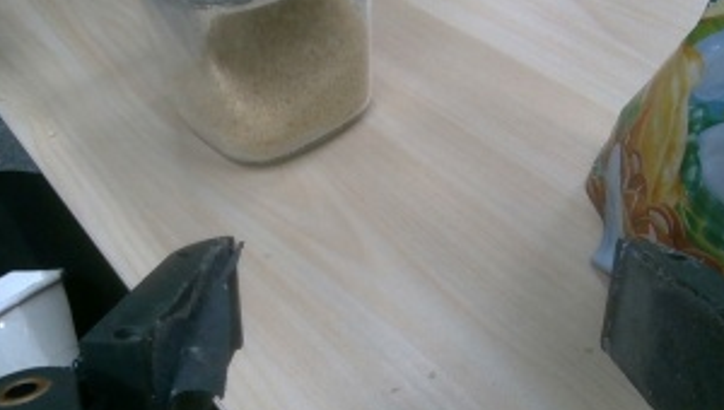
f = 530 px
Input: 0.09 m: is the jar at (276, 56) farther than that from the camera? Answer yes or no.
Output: Yes
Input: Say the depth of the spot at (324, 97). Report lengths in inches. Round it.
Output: 8 in
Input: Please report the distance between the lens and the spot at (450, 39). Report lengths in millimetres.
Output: 260 mm
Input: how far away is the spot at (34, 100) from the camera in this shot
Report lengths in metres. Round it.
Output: 0.24 m
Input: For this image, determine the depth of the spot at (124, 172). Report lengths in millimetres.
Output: 206 mm
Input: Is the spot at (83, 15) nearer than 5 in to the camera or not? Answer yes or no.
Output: No
